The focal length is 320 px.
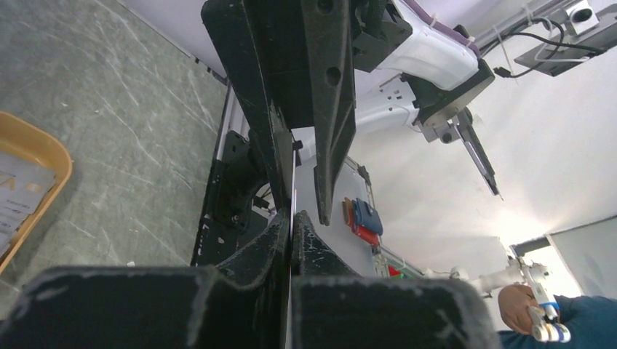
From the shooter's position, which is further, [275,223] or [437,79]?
[437,79]

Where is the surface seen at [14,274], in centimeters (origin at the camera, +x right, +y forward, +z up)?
(-26.7, 28.4, -8.9)

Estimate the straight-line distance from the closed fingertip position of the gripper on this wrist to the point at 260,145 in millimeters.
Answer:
43

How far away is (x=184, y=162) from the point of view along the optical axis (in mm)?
492

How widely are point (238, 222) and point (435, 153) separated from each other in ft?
3.272

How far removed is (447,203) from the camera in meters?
1.608

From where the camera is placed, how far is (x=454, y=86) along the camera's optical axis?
16.77 inches

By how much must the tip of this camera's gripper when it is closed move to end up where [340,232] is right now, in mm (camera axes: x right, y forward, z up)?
(85, 615, -118)

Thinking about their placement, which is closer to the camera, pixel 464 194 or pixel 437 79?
pixel 437 79

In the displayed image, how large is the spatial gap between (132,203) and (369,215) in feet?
1.920

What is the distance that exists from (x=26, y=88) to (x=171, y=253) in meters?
0.256

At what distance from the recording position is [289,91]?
0.630 feet

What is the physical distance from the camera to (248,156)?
517mm

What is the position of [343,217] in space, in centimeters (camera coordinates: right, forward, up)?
(9.3, 81.1, -10.4)

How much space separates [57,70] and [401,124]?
479 millimetres

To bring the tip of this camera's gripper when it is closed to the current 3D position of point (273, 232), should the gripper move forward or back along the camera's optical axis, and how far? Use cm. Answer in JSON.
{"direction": "back", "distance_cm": 4.1}

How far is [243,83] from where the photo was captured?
0.161 metres

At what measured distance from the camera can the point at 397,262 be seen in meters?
0.907

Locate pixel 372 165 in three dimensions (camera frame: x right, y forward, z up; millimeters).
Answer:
(270, 1302, 46)

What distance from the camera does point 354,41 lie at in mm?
260

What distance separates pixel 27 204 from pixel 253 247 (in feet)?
1.086

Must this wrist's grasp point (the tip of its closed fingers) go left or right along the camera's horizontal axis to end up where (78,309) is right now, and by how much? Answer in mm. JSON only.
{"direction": "left", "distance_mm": 17}

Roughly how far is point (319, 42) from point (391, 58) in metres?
0.213

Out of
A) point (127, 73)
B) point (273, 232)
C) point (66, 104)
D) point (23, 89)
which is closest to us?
point (273, 232)

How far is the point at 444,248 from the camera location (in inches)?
81.85

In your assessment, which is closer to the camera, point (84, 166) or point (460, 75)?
point (84, 166)

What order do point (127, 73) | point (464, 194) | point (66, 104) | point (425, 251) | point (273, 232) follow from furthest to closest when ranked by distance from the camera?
point (425, 251) → point (464, 194) → point (127, 73) → point (66, 104) → point (273, 232)
